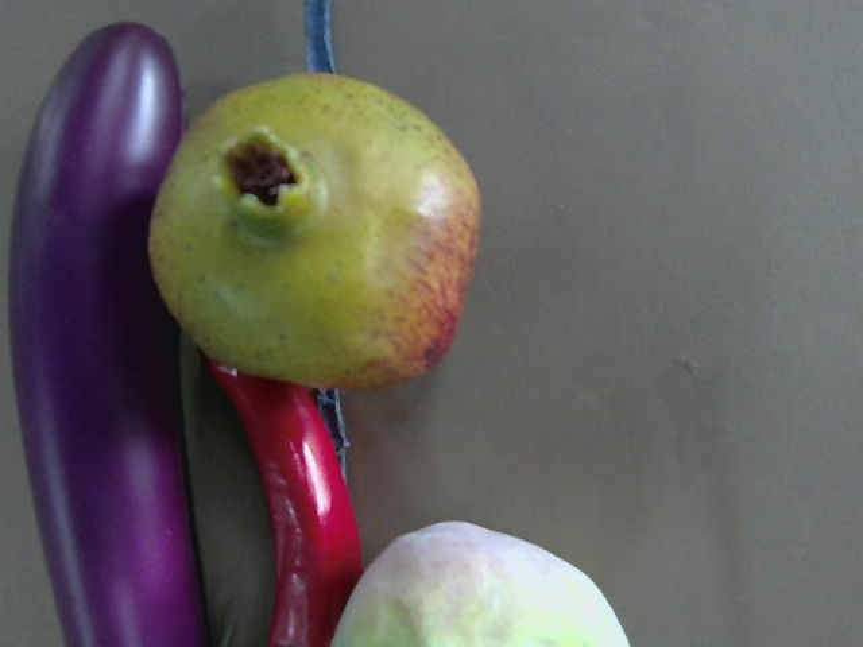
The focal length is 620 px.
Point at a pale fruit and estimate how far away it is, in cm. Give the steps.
Position in the image: (453, 582)
Edges: (358, 584), (593, 584)
Size in pixels = 593 − 358 = 235 px
Actual size ≈ 5.8 cm
Depth = focal length × actual size / size in pixels = 620 × 5.8 / 235 = 15.3 cm
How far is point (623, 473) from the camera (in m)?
0.189
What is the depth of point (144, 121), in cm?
17.2
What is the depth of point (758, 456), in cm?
18.4
